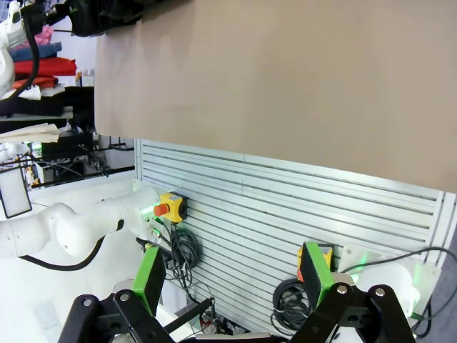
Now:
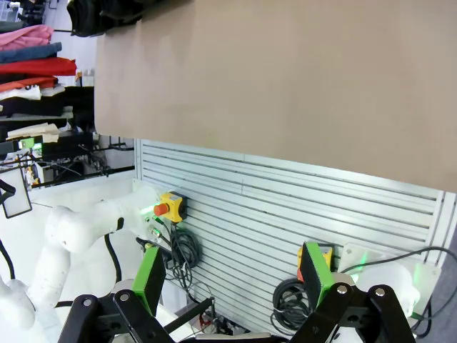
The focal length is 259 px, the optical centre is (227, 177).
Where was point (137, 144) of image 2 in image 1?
[137, 144]
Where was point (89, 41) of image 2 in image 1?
[89, 41]
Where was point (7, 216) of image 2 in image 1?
[7, 216]
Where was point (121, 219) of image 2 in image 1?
[122, 219]
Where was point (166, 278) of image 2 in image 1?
[166, 278]
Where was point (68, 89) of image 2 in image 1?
[68, 89]
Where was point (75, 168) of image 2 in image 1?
[75, 168]
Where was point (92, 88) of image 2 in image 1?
[92, 88]
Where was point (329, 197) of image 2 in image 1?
[329, 197]
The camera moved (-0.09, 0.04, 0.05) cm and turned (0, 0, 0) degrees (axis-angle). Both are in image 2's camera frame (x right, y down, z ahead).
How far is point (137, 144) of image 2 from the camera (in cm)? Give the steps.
Same point in image 1: (137, 144)
Lens distortion: small
With the camera's turn undone = (137, 144) rotated by (0, 0, 0) degrees = (137, 144)
Parallax in x = 137 − 137 = 0 px, too small to triangulate
Depth by eye ≈ 97.9 cm
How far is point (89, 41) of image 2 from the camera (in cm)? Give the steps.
Same point in image 1: (89, 41)
Lens distortion: too large to triangulate
Depth by eye ≈ 271.9 cm
